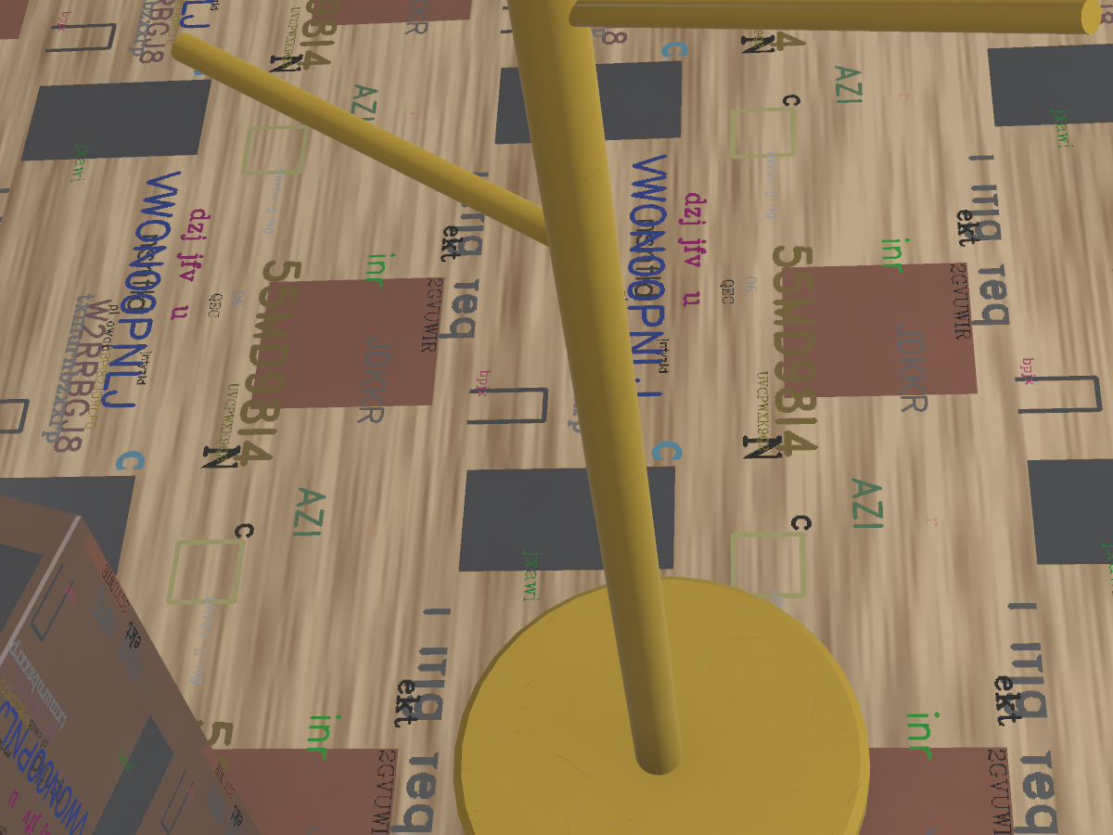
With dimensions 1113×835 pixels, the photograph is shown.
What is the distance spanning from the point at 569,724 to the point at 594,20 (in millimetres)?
340

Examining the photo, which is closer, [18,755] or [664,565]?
[18,755]

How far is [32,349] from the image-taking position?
0.803 m

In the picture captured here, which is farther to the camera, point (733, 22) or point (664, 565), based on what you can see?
point (664, 565)

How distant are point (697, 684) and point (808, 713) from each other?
3.8 cm

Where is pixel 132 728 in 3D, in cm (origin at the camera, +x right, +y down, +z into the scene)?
(-11.7, 8.6, 56.6)

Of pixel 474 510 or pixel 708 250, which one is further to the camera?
pixel 708 250

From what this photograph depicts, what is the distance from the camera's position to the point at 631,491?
520mm

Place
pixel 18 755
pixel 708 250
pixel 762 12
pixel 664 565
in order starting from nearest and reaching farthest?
pixel 762 12
pixel 18 755
pixel 664 565
pixel 708 250

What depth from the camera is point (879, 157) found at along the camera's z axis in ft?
2.666

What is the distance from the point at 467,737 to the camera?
2.210 feet

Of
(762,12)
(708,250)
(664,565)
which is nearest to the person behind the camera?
(762,12)

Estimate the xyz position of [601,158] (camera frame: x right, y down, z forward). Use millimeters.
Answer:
(9, -53, 421)

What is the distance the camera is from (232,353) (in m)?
0.791

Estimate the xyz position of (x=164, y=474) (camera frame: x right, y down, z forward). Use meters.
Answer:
(-0.145, 0.021, 0.763)

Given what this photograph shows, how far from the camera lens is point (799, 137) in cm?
82.3

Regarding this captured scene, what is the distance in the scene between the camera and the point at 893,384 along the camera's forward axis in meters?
0.751

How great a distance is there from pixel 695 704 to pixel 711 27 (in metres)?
0.351

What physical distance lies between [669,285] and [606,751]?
0.202m

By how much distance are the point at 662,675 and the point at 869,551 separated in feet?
0.443

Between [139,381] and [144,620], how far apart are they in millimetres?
105

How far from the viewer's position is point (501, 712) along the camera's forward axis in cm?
67.7

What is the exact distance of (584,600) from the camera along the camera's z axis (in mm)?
698
